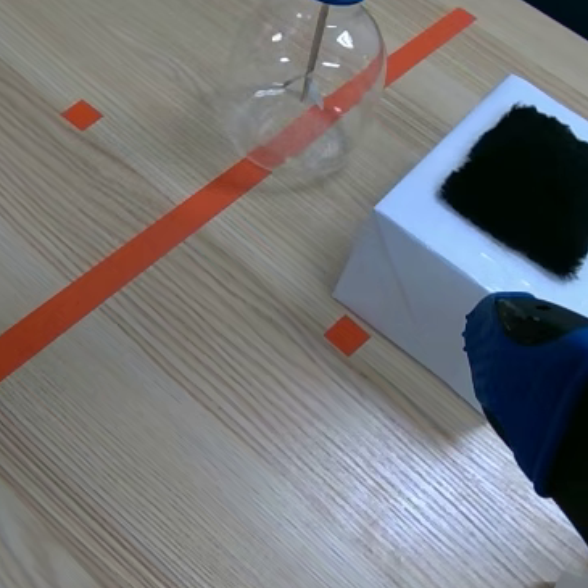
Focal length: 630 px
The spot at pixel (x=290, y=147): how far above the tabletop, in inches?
1.2in.
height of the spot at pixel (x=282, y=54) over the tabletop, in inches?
3.1in.
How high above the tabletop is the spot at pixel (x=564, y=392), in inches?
8.7in.
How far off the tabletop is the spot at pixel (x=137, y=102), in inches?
0.0in.
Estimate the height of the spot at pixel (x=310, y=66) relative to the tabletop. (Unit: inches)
3.2in.
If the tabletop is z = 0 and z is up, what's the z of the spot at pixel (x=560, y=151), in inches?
3.4in.
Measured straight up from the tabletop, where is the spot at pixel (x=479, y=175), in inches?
3.2in.
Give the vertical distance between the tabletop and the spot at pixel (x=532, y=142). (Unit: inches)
3.3in.
